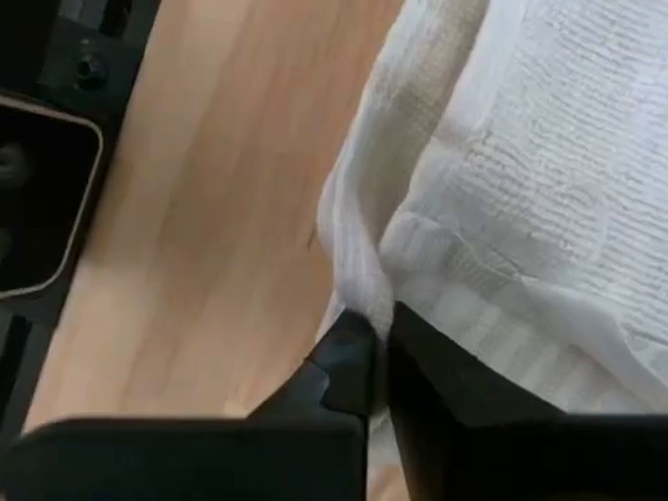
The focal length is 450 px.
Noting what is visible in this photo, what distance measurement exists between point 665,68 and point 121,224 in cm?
13.5

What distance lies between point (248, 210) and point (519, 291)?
68 mm

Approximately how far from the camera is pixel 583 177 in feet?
0.336

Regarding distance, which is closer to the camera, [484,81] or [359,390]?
[359,390]

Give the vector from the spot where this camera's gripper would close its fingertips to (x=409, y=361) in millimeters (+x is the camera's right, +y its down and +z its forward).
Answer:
(3, 1, -30)

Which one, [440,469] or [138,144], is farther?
[138,144]

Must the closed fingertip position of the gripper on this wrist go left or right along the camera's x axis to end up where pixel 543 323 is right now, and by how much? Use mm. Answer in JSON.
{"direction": "right", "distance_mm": 40}

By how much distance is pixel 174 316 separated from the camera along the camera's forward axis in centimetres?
12.0

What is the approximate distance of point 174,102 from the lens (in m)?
0.111

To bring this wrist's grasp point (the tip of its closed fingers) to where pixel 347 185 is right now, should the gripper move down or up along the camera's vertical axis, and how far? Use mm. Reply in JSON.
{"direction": "up", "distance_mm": 34}

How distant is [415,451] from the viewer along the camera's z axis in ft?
0.257

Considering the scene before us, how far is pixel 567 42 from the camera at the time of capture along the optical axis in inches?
3.96

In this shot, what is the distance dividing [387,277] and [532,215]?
0.036 metres

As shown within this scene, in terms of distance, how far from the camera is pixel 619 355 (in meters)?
0.106

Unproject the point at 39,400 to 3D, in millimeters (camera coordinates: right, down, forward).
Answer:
(-86, 44, 131)

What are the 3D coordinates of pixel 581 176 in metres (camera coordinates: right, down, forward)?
(0.056, -0.017, 0.103)

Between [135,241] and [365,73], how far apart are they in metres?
0.072

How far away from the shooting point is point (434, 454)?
6.9 cm

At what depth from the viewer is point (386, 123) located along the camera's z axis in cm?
10.5

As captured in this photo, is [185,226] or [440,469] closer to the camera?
[440,469]

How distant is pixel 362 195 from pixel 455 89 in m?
0.032

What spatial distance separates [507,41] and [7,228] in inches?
4.60

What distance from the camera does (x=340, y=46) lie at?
0.337 feet

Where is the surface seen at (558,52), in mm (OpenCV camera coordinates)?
(50, -45, 101)

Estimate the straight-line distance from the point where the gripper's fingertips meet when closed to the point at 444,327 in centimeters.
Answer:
1.7
